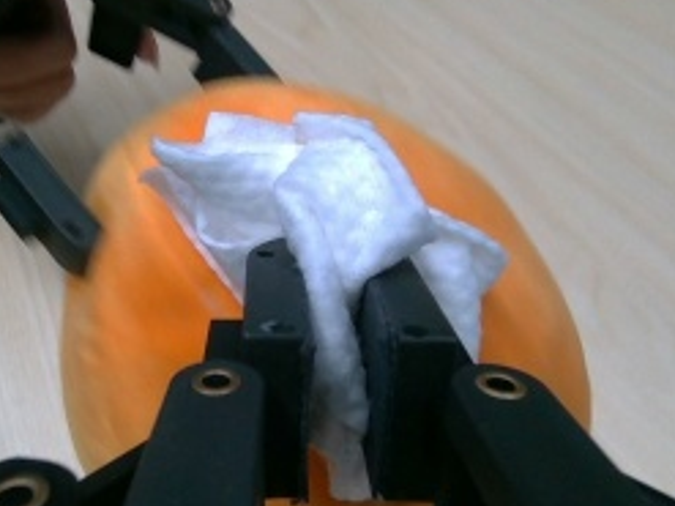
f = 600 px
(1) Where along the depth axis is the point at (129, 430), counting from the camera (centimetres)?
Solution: About 10.6 cm
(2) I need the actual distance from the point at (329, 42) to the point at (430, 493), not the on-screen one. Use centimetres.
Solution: About 29.9 cm
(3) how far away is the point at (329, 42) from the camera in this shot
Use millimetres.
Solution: About 336 mm
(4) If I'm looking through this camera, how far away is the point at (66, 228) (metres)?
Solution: About 0.131 m
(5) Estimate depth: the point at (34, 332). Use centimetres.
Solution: About 21.5 cm
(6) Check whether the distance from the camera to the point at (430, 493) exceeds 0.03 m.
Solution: Yes
